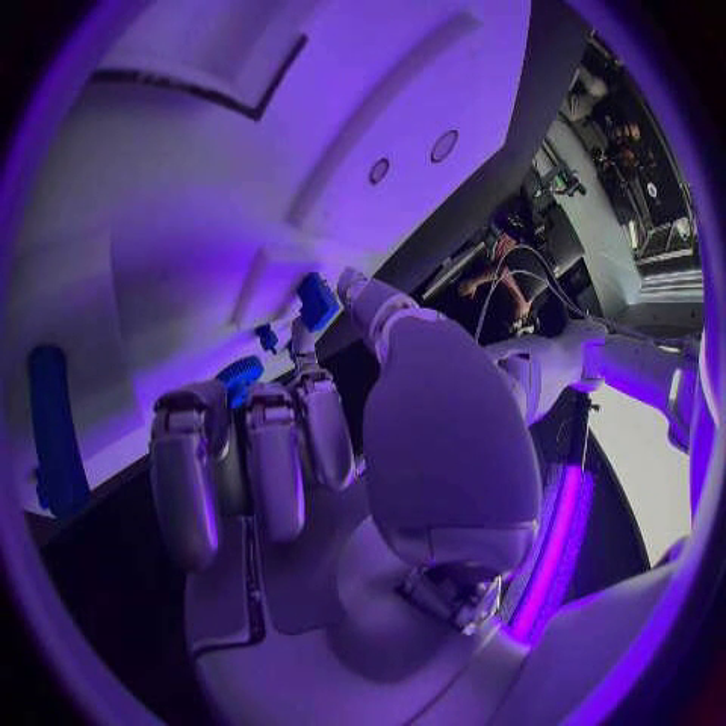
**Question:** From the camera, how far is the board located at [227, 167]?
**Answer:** 4.7 cm.

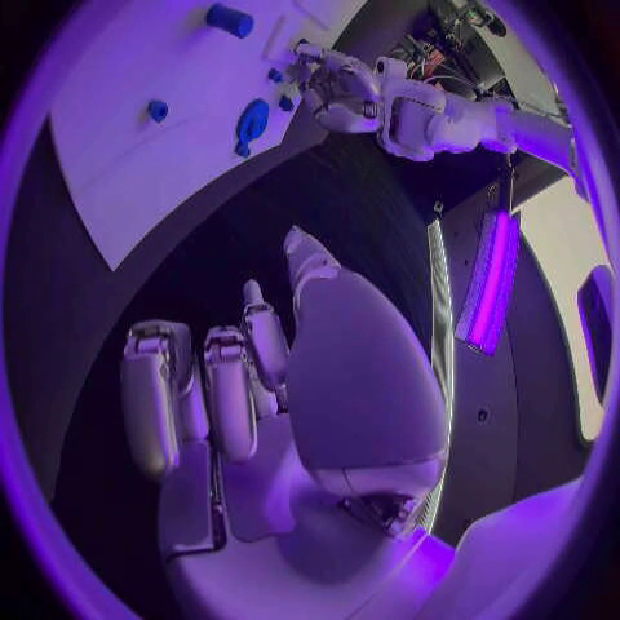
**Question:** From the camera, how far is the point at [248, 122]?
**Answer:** 18.5 cm.

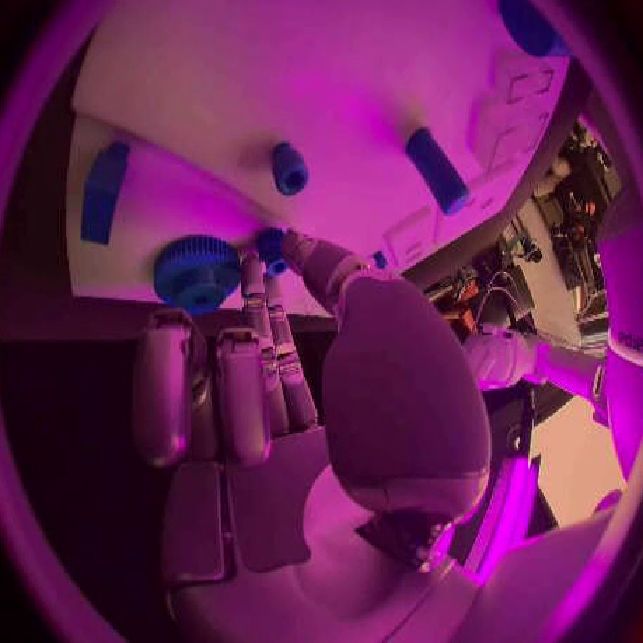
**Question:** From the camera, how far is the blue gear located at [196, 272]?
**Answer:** 9.9 cm.

